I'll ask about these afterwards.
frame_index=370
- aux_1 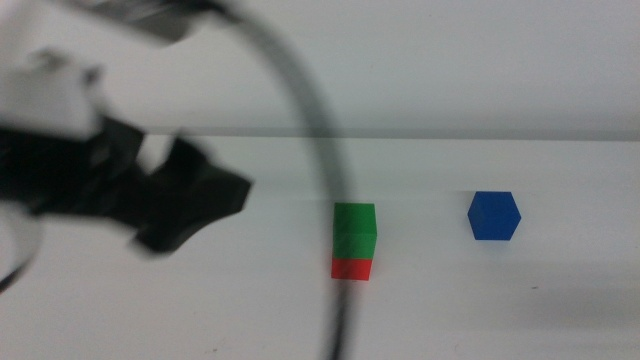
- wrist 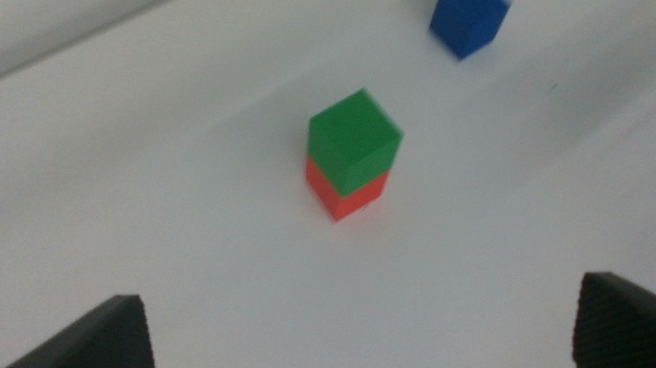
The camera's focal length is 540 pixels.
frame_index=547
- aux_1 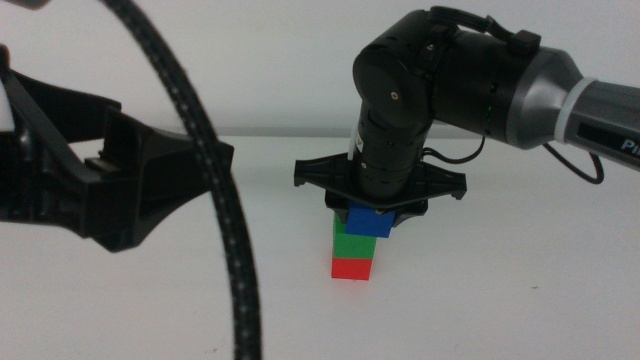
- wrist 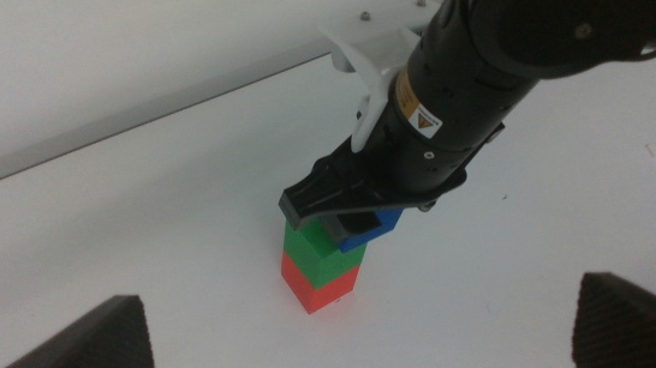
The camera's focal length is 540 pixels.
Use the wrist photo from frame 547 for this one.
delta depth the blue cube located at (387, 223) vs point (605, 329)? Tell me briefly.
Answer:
About 26.2 cm further away.
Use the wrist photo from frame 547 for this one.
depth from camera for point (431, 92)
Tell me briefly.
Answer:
Estimated at 25.8 cm.
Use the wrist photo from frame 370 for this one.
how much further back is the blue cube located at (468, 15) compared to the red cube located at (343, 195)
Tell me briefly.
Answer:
10.7 cm behind.
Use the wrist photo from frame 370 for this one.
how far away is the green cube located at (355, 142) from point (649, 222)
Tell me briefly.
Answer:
My estimate is 28.9 cm.
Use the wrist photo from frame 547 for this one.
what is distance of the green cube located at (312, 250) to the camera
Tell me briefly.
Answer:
I'd estimate 42.3 cm.
